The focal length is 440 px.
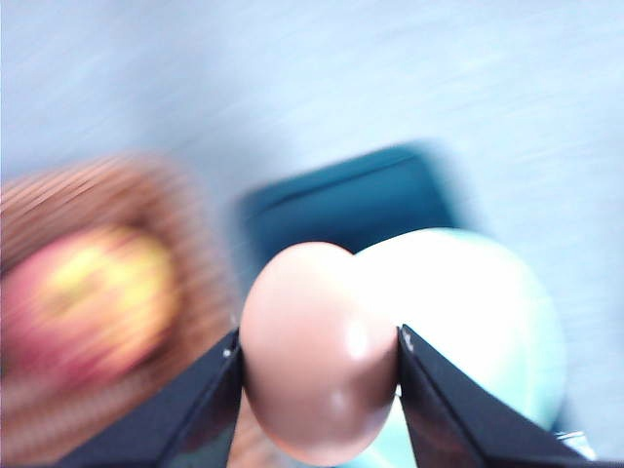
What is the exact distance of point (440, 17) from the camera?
0.422m

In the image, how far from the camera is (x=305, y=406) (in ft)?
0.330

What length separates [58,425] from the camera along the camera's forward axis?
24.1cm

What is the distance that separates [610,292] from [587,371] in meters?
0.070

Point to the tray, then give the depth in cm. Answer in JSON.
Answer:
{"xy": [351, 200], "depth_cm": 33.7}

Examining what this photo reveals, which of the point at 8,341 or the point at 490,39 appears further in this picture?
the point at 490,39

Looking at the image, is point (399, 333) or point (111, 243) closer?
point (399, 333)

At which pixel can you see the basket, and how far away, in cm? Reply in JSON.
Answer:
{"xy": [89, 195], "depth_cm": 24.1}

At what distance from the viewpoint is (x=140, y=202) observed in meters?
0.243

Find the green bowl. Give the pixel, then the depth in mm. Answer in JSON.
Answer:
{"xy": [478, 323], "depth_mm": 286}

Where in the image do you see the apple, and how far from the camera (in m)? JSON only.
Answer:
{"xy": [93, 303], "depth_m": 0.204}

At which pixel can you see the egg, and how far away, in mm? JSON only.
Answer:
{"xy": [321, 352], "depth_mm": 101}

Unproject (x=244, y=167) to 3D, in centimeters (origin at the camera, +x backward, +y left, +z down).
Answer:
(-33.1, 6.0, -5.0)

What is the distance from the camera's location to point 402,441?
0.279 m

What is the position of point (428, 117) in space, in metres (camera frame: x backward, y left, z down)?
(-0.380, -0.089, -0.099)

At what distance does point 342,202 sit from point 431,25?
207 mm

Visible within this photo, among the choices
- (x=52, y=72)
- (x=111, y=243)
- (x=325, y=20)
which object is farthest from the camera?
(x=325, y=20)

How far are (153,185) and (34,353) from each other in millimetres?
102

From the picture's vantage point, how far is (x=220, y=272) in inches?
11.73

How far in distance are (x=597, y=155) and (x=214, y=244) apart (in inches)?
13.51

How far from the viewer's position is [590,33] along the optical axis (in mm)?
452

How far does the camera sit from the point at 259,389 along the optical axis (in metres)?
0.106
